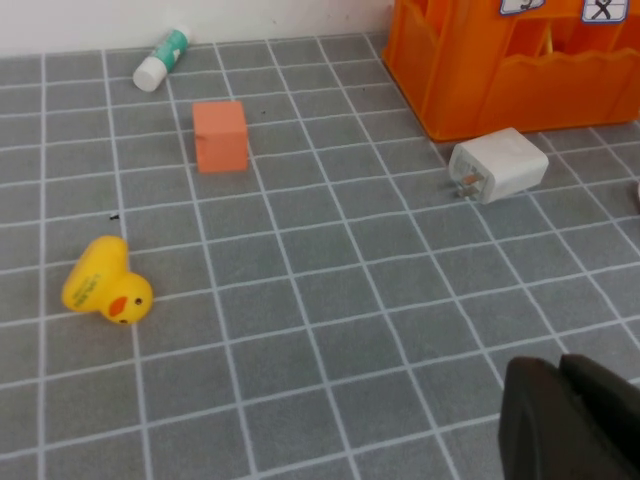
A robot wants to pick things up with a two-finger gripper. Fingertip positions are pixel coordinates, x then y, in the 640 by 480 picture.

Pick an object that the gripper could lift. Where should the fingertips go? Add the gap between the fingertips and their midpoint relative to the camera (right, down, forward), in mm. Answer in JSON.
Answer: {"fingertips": [[46, 315], [168, 283]], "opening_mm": 69, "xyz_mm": [-120, 29, 352]}

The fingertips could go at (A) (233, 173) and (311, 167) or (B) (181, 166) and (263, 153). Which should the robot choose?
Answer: B

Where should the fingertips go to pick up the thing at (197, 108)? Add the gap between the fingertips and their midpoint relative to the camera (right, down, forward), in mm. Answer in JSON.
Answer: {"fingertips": [[181, 149], [259, 146]], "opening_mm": 58, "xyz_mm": [-72, -76, 454]}

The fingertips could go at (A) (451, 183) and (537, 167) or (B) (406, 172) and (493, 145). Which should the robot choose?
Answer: A

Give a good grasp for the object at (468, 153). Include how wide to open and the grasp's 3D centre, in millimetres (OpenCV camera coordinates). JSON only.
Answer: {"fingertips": [[448, 180], [549, 184]], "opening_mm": 77, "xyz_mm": [137, -50, 456]}

